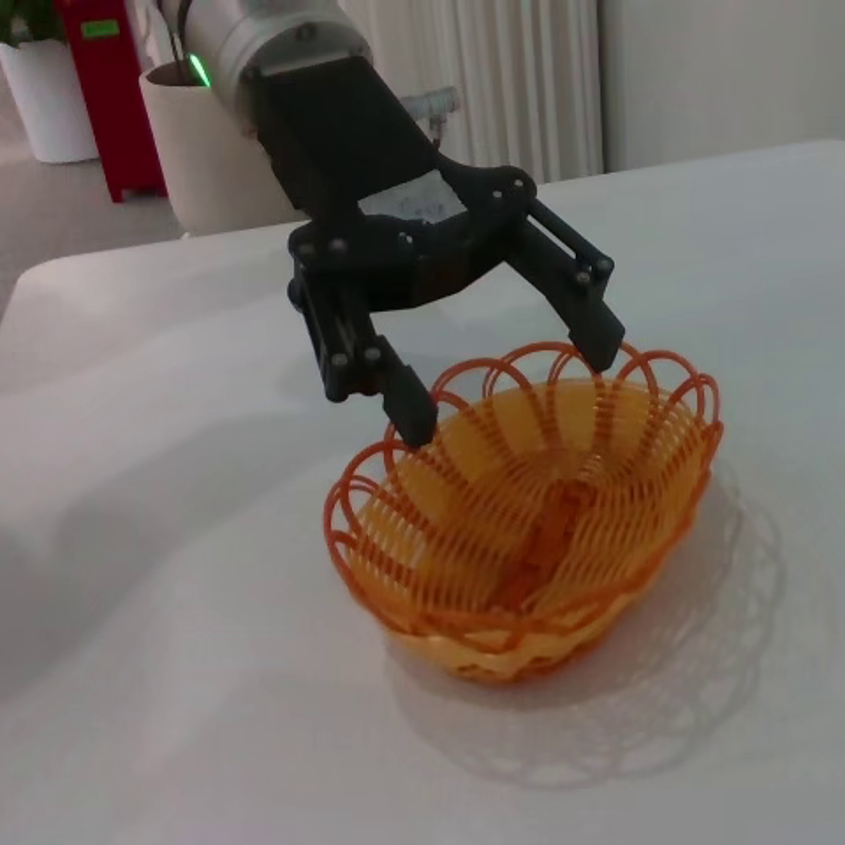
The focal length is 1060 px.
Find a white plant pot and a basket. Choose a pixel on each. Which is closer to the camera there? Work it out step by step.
White plant pot: at (37, 90), depth ~ 253.9 cm
Basket: at (539, 530), depth ~ 39.2 cm
Compare the depths: 39.2 < 253.9
Closer to the camera: basket
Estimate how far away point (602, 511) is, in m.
0.400
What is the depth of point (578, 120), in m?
1.691
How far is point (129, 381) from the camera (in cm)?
54.4
